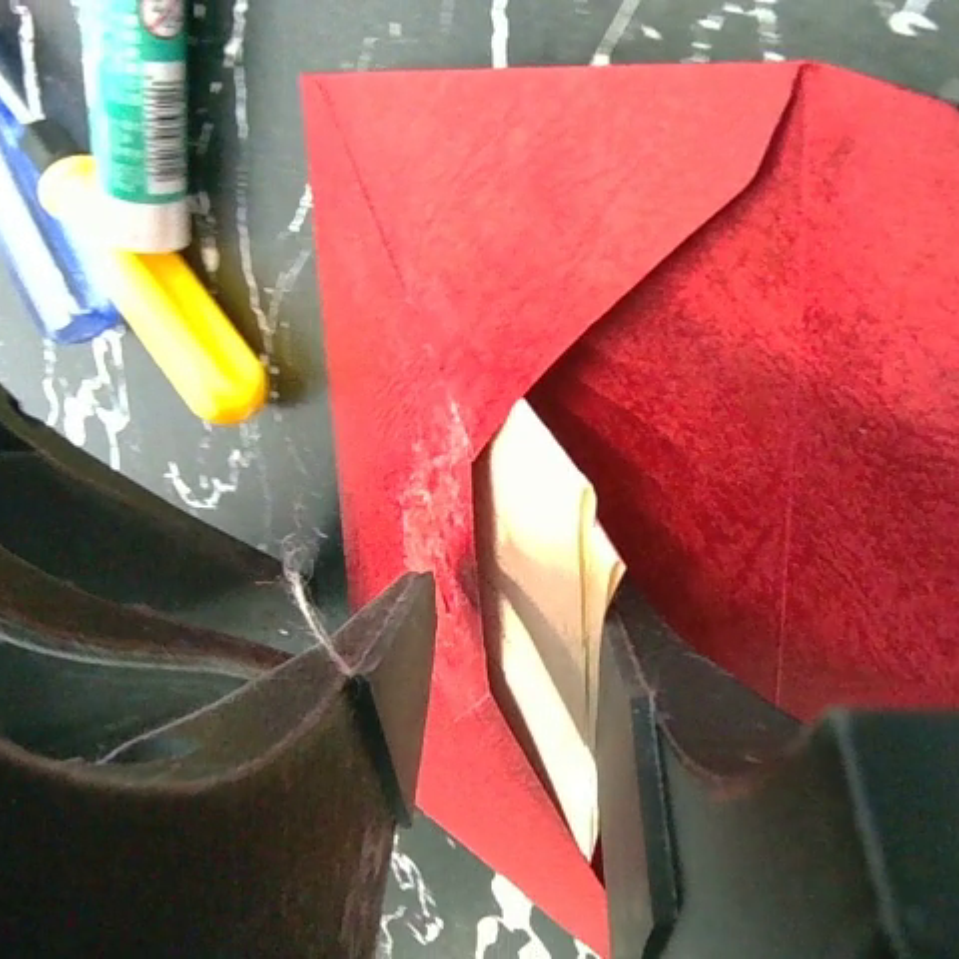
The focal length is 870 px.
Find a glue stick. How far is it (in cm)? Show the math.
Position in the image: (118, 44)
Opposite edges: (89, 127), (185, 126)
Span in the image = √((185 − 89)² + (127 − 126)²) = 96 px
Physical span ≈ 2.0 cm
Distance = focal length × physical span ÷ span in the image = 870 × 2.0 ÷ 96 = 18.1 cm
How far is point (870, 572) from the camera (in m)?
0.116
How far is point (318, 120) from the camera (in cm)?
16.2
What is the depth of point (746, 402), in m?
0.120
